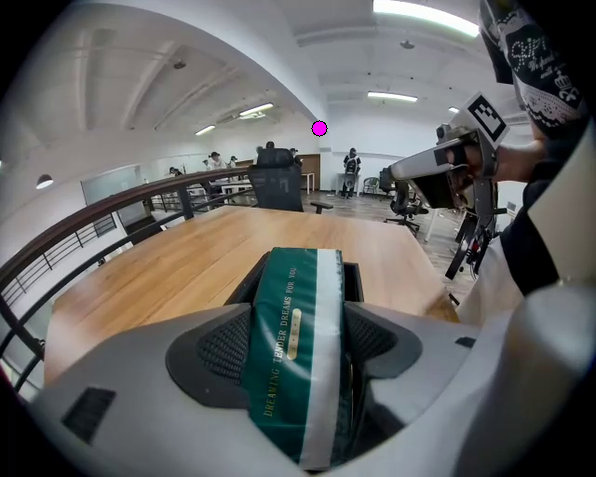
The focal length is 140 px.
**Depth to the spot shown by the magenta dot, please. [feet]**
It's 11.3 feet away.

